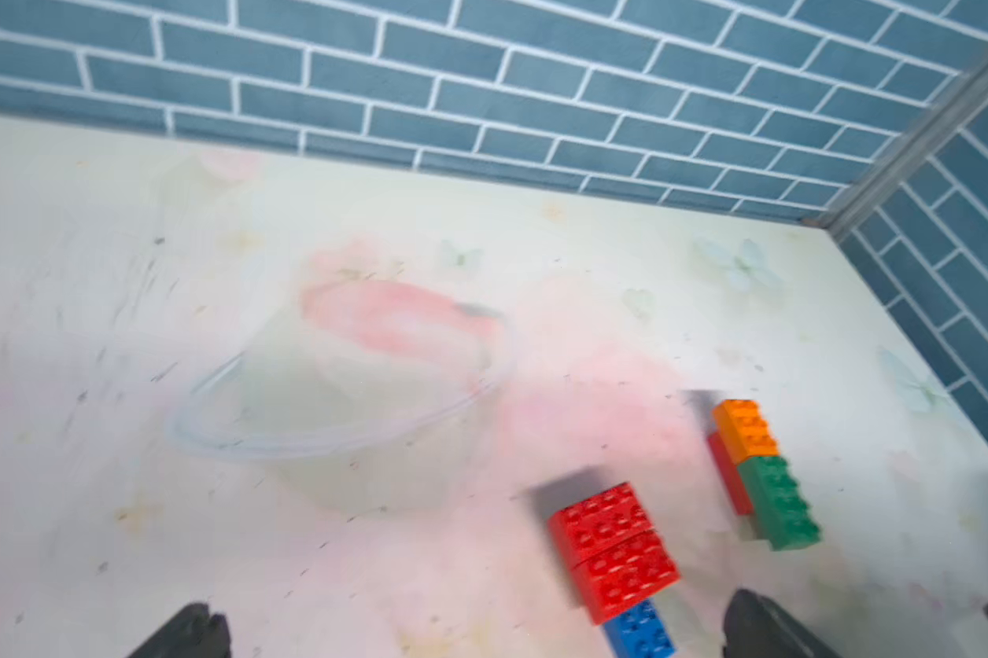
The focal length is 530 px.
viewer distance to the green brick ... 38.4cm
the green brick lateral side ... right
